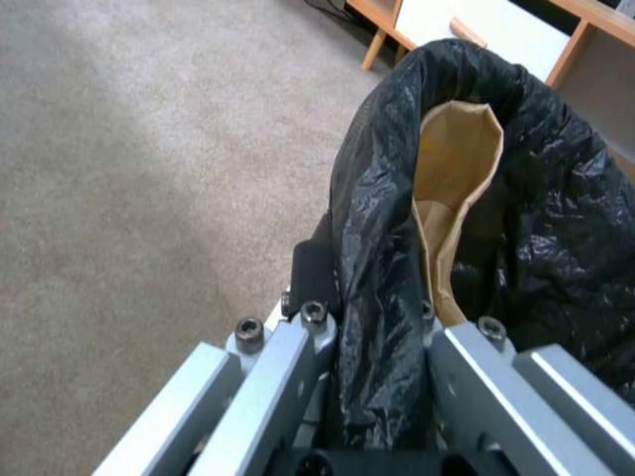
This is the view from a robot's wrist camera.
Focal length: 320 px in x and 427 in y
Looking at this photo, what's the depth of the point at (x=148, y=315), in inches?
Looks like 19.3 in.

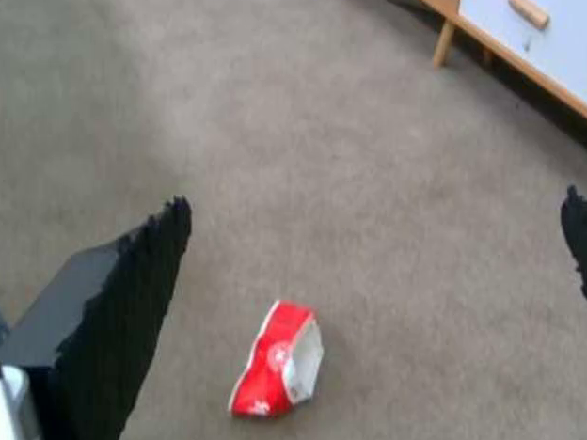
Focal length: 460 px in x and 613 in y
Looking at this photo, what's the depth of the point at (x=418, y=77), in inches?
Looks like 53.0 in.

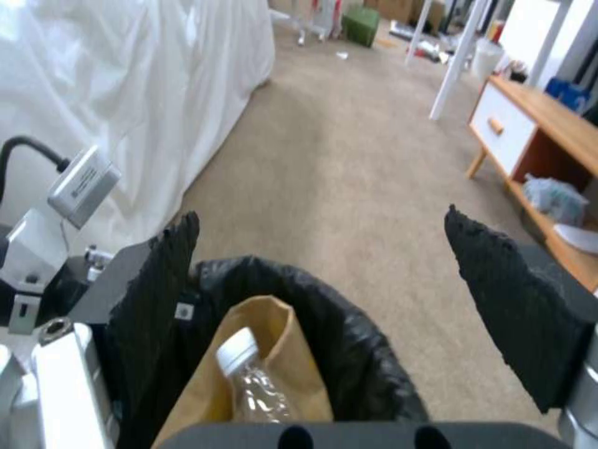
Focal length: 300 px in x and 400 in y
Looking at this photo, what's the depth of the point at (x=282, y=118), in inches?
Looks like 63.3 in.

